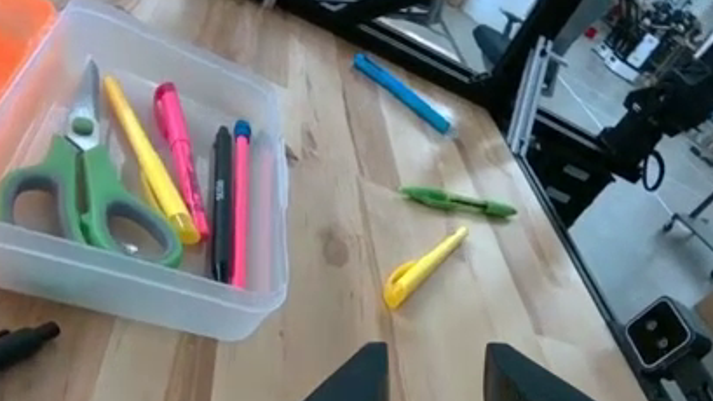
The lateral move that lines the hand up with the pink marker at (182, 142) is 0.135 m to the left.
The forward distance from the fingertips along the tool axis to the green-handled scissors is 0.161 m.
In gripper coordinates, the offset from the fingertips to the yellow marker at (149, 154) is 0.142 m to the left, 0.013 m up and 0.209 m forward.
